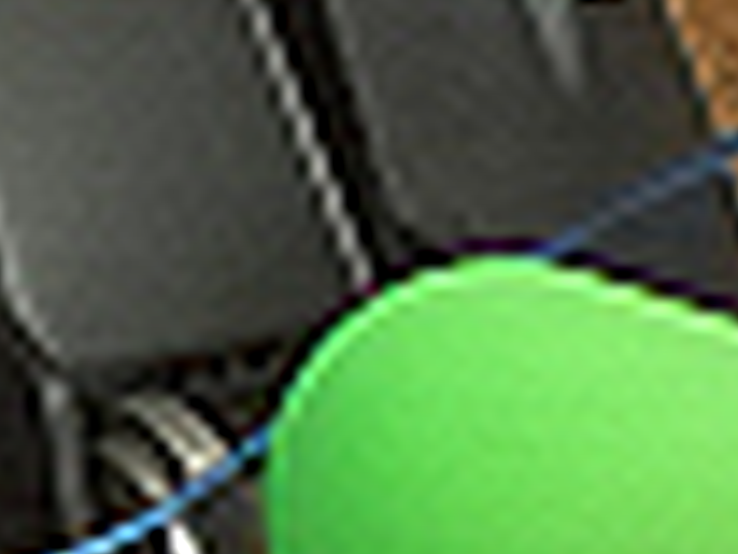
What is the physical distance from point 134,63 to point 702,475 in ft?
1.470

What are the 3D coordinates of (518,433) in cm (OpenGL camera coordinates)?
(1.7, -1.9, -16.5)

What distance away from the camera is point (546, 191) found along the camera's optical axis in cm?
63.2

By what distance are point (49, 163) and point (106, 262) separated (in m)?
0.048

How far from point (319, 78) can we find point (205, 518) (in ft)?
0.894

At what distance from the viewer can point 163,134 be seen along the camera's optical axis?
55.5 cm

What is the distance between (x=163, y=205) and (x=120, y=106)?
48 mm

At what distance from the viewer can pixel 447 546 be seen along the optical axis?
159mm

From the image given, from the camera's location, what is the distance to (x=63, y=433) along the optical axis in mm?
393

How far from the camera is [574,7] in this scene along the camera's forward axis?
0.675m

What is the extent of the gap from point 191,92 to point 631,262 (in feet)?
0.746

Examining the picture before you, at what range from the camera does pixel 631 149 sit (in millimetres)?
674

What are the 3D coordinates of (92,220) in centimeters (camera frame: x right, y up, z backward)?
(-11.3, 2.3, -52.0)

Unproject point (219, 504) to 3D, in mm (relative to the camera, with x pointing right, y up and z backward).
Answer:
(-43, -64, -370)

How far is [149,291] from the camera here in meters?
0.524

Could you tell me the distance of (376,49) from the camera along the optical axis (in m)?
0.593

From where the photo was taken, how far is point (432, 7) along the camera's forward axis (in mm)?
621
